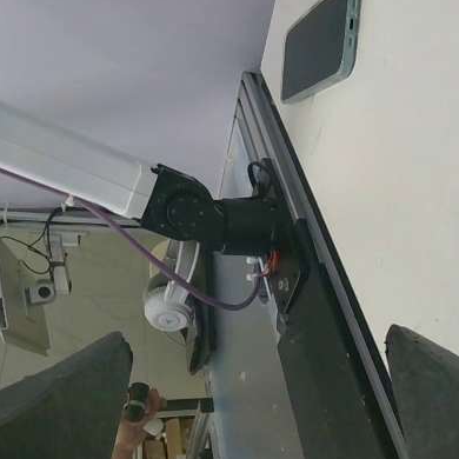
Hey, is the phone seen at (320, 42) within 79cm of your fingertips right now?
Yes.
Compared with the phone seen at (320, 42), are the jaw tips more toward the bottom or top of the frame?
Bottom.
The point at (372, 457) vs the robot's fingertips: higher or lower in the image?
Lower.
